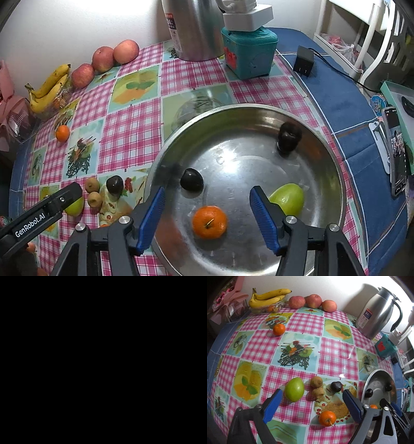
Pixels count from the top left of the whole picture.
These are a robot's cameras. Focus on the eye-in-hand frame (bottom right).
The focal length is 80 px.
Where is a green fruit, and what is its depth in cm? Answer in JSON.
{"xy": [294, 389], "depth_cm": 13.9}
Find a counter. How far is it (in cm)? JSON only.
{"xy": [297, 318], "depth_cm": 25.9}
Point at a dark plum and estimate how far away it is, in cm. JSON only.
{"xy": [336, 386], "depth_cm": 16.6}
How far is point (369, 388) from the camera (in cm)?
18.1
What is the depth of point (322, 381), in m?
0.17
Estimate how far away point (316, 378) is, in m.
0.17
